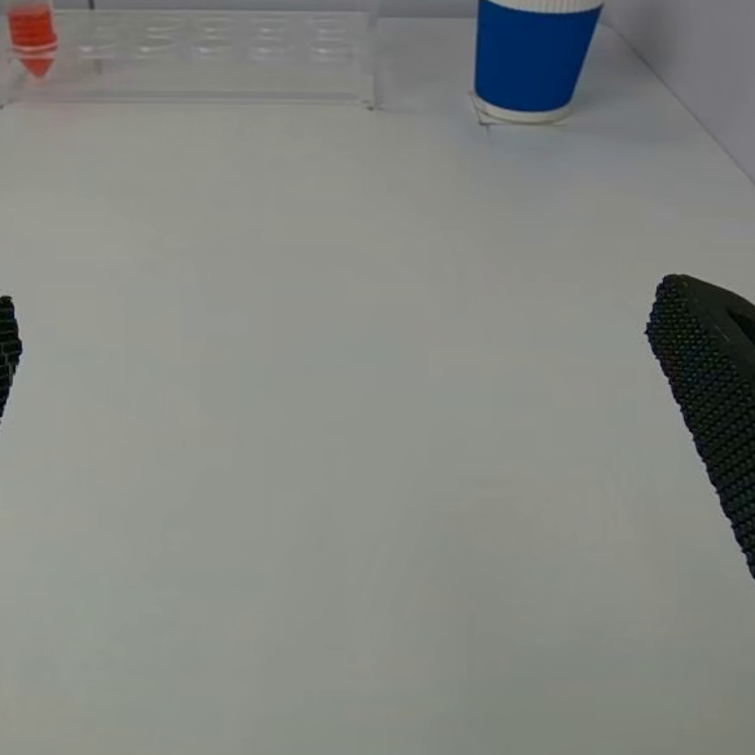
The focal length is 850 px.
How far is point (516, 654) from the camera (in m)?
0.235
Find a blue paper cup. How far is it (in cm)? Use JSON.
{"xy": [541, 1], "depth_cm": 45.1}
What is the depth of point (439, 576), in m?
0.256
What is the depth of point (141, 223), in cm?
41.5
